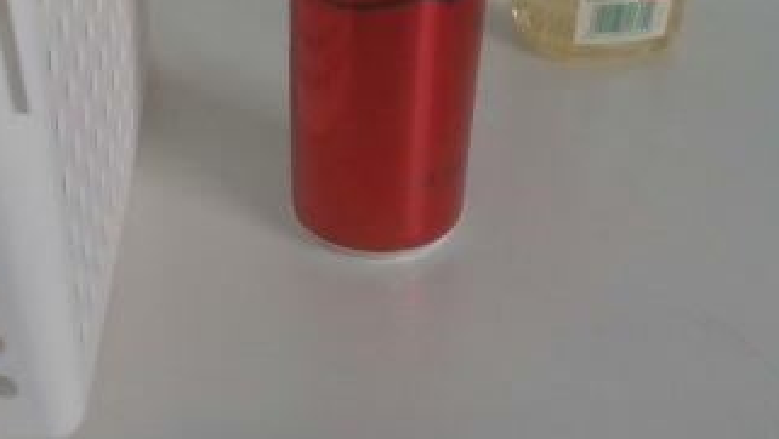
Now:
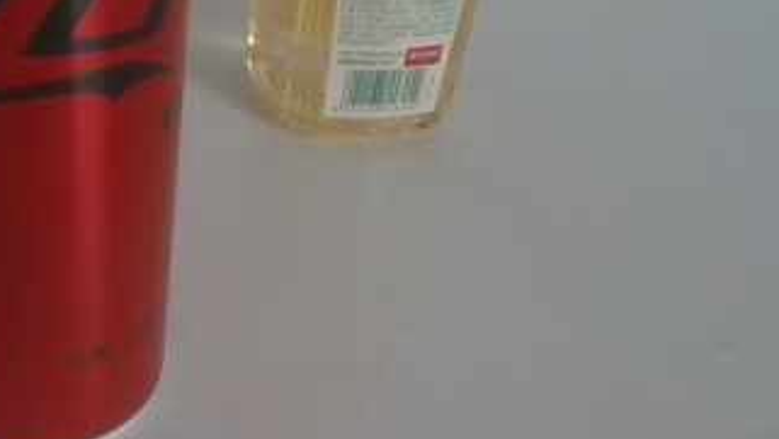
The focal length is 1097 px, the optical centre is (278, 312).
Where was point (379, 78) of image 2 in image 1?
[619, 11]
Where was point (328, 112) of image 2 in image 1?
[578, 40]
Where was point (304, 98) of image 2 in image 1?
[558, 33]
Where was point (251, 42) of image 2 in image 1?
out of view
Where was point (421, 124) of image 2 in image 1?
[652, 47]
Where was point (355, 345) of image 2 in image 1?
[601, 195]
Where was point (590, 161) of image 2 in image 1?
out of view
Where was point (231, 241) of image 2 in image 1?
[506, 132]
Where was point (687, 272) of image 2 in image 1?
out of view
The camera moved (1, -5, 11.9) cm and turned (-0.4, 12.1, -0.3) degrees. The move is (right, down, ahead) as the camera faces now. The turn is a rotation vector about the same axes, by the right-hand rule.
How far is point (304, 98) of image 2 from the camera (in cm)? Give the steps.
Match in image 1: (558, 33)
Lens distortion: small
Without the rotation = (558, 33) rotated by (0.4, -12.1, 0.3) degrees = (322, 34)
Shift in y = 34 - 98 = -64 px
Pixels from centre = 34 - 312 = -278 px
Depth = (focal length * move down - pixels from centre * move ahead) / shift = (1097 * (-5) - (-278) * 11.9) / (-64) = (-5485 - (-3308.2)) / (-64) = -2176.8 / (-64) = 34.0 cm
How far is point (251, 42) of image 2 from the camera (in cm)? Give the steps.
Match in image 1: out of view, so can't triangulate
Depth by eye ≈ 35.0 cm
